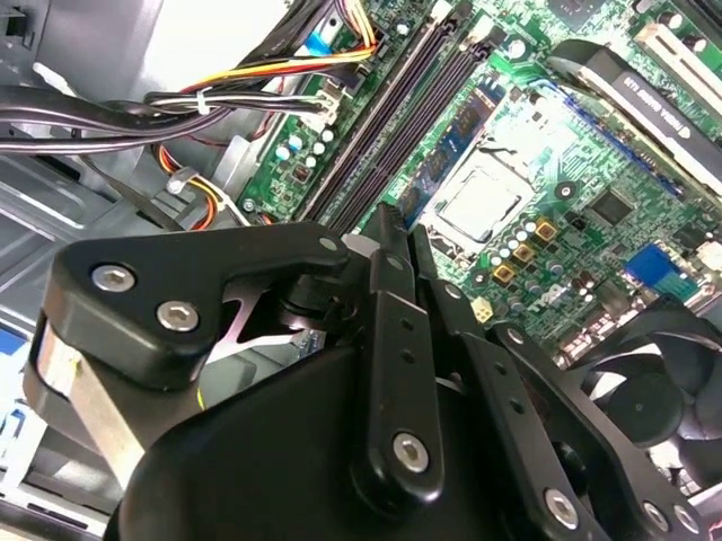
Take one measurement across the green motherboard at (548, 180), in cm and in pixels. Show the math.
Real size ≈ 22.9 cm
Edge pixels: (249, 180), (712, 180)
Apparent size = 712 − 249 = 463 px
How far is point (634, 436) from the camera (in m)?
0.208
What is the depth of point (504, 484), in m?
0.072
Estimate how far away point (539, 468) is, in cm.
7.3
